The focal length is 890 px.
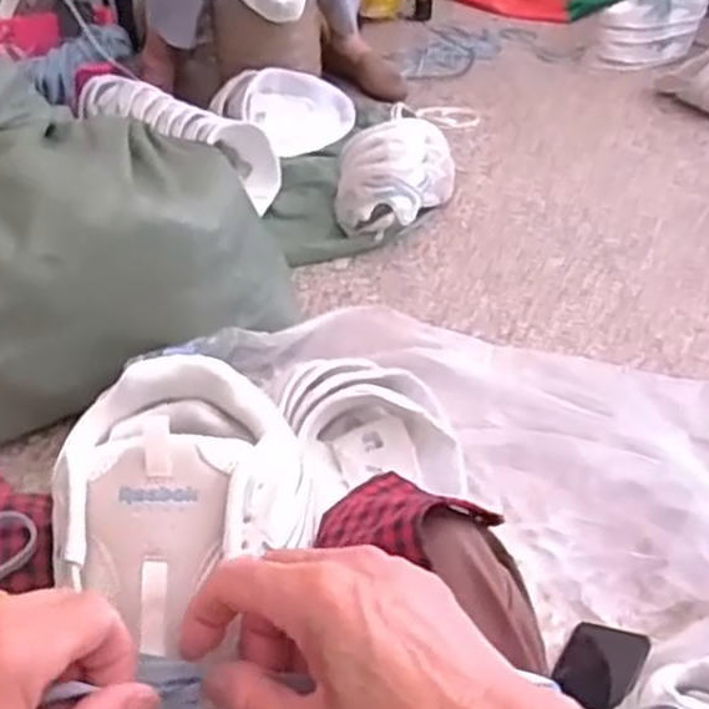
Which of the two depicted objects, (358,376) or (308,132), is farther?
(308,132)

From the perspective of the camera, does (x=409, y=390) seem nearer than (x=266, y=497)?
No

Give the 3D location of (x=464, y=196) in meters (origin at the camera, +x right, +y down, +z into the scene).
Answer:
(0.185, -0.267, 1.507)

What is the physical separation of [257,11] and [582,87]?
692 millimetres

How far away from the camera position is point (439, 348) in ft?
3.846

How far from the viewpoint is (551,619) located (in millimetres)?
872

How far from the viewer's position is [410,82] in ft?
6.026

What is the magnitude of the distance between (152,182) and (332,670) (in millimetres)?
818

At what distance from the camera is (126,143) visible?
3.615 ft

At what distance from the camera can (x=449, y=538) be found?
0.421m

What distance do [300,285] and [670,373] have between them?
53.4 centimetres

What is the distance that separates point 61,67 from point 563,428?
1219 millimetres

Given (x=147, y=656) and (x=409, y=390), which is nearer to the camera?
(x=147, y=656)

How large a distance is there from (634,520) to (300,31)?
1.112 m

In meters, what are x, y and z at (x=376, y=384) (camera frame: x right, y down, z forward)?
(0.025, 0.034, 1.016)

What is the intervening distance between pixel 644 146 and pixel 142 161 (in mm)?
972

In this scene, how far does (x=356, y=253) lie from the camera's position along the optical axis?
1.393 meters

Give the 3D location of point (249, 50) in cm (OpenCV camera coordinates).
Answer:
(-19.0, -55.3, 160.7)

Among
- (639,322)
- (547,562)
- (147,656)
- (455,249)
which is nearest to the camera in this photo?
(147,656)

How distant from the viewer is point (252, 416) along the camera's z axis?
0.426 metres

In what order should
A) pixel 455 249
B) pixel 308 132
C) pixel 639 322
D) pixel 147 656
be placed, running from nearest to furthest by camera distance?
pixel 147 656 < pixel 639 322 < pixel 455 249 < pixel 308 132

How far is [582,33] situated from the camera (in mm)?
2006

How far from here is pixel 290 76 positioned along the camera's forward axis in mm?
1621
